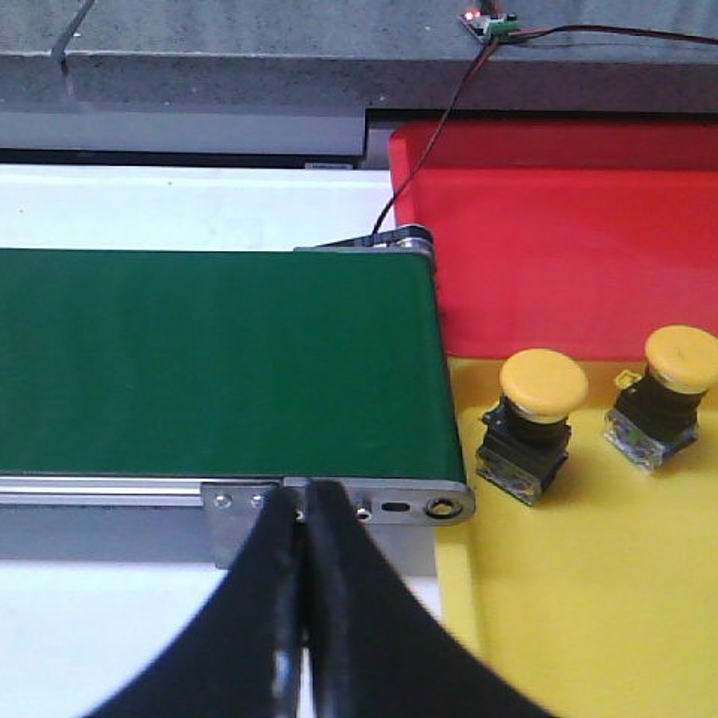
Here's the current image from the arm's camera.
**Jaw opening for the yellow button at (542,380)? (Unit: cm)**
3.6 cm

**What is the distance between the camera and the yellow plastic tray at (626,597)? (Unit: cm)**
34.1 cm

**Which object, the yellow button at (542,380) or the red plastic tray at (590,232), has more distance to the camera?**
The red plastic tray

